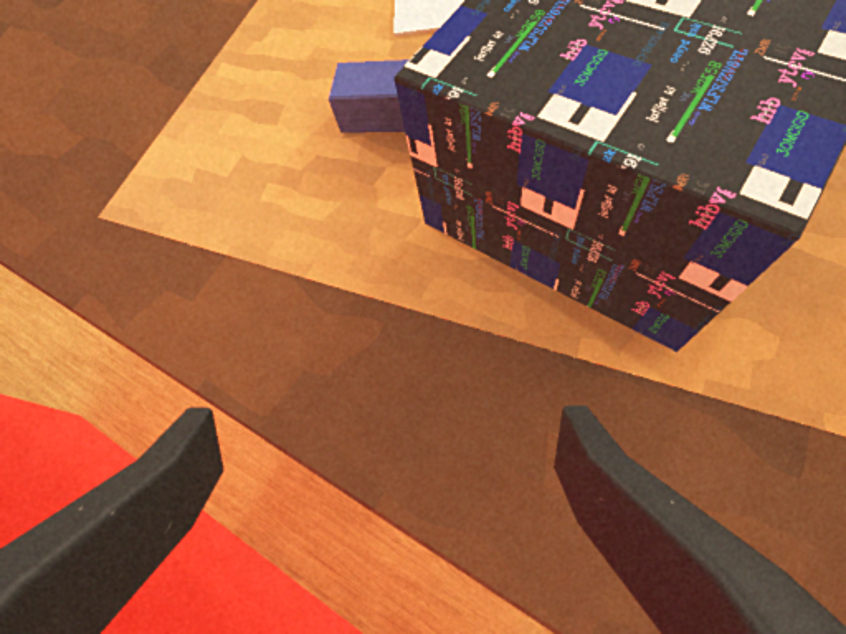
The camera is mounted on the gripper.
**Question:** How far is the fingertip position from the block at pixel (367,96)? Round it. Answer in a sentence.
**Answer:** The block at pixel (367,96) sits 24 cm from the gripper's fingertips.

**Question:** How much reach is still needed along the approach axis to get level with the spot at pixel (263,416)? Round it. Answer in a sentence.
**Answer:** The axial distance from the jaws to the spot at pixel (263,416) is 11 cm.

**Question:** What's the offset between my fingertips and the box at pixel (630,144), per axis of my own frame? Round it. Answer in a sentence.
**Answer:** Relative to the jaws and in their own frame, the box at pixel (630,144) is 8 cm right, 6 cm up and 7 cm forward.

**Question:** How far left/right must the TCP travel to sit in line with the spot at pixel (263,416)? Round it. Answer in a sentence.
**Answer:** Seen from the wrist camera, the spot at pixel (263,416) is offset from the fingertips by 7 cm left.

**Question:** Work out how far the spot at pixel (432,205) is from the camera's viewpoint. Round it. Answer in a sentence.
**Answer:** The spot at pixel (432,205) is at a depth of 25 cm.

